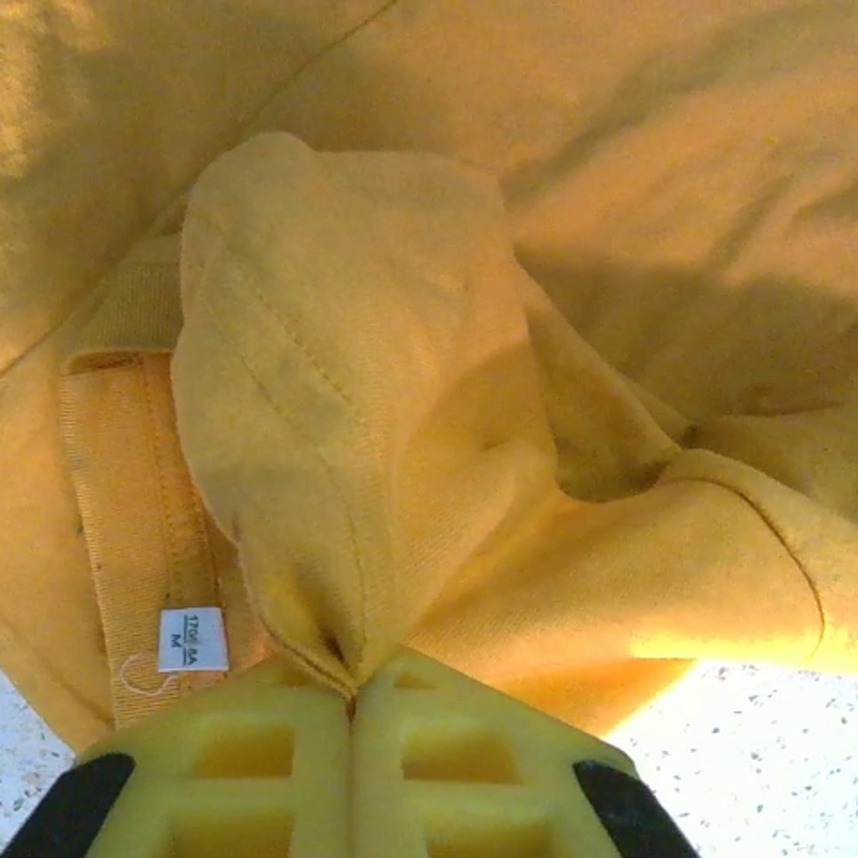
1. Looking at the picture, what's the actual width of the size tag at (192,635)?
0.6in
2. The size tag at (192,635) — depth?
6.6in
